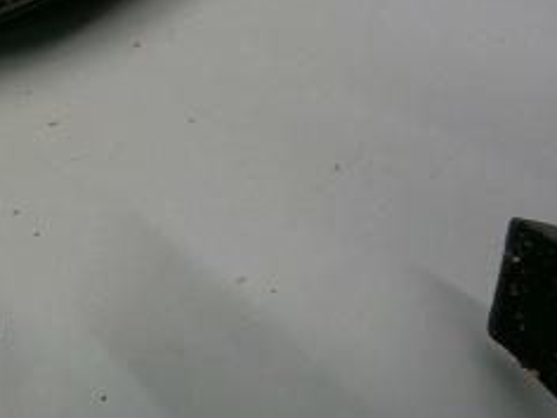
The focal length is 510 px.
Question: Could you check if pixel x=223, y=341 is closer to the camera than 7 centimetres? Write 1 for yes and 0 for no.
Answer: 0

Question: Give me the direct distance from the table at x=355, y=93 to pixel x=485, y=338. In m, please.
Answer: Approximately 0.072 metres

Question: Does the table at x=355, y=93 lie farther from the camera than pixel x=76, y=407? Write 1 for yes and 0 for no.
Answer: 1

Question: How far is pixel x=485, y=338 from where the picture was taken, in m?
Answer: Approximately 0.111 metres

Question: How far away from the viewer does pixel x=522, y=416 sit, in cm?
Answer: Approximately 10.4 centimetres

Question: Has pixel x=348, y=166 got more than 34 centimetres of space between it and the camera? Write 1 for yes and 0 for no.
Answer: 0

